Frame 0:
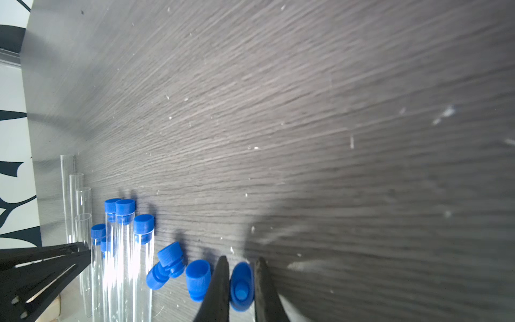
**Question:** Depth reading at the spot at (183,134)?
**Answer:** 125 mm

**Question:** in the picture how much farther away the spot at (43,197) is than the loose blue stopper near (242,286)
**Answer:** 378 mm

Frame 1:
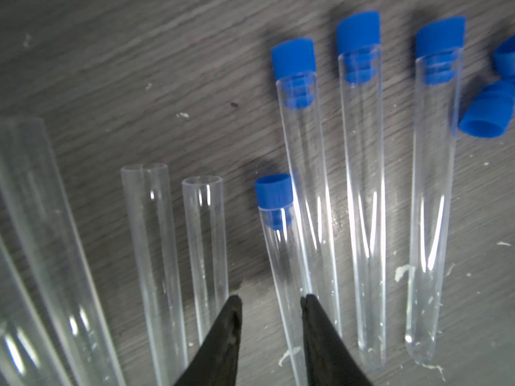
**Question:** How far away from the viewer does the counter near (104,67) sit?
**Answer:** 78 mm

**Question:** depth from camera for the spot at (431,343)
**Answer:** 133 mm

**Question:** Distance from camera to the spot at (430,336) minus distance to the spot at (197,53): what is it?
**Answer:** 51 mm

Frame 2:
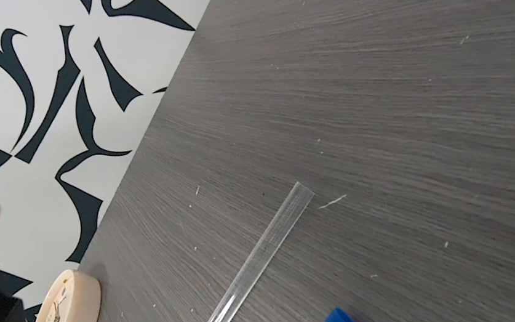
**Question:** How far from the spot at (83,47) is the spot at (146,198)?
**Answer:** 269 mm

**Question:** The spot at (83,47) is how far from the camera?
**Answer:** 647 mm

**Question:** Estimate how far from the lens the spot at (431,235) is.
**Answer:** 238 mm

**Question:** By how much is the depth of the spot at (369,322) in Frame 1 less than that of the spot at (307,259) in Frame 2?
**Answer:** 175 mm

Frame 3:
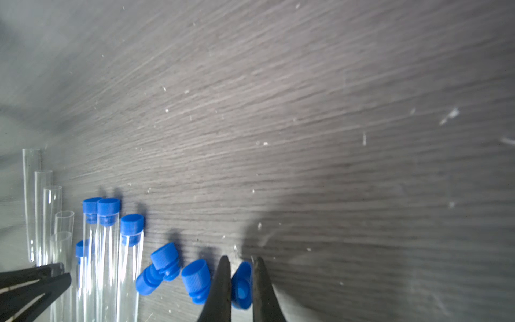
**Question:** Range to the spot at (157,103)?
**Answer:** 131 mm

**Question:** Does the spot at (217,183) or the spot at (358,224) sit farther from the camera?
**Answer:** The spot at (217,183)

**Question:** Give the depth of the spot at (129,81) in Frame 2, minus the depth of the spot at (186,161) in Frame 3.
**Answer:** 571 mm

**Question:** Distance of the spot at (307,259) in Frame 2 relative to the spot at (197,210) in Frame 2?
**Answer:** 176 mm

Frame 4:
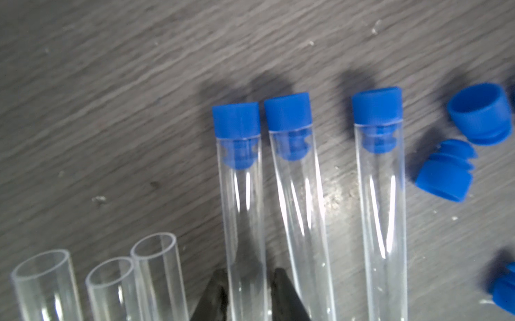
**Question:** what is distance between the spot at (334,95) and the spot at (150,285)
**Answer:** 99 mm

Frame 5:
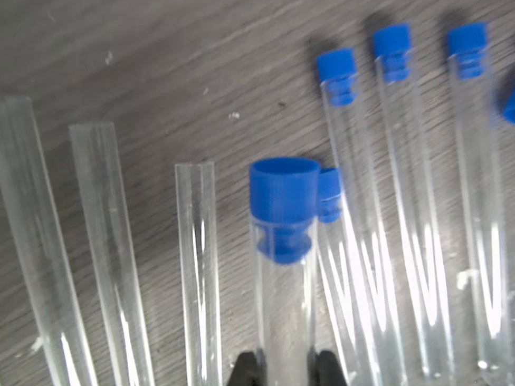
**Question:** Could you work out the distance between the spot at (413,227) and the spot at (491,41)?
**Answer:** 88 mm

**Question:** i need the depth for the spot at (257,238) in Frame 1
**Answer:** 102 mm

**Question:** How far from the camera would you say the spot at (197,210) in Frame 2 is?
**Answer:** 440 mm

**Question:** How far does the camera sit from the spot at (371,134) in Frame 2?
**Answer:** 302 mm

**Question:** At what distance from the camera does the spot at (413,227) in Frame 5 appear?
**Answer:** 162 mm

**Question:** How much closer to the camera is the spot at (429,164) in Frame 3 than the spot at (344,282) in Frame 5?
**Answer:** 96 mm

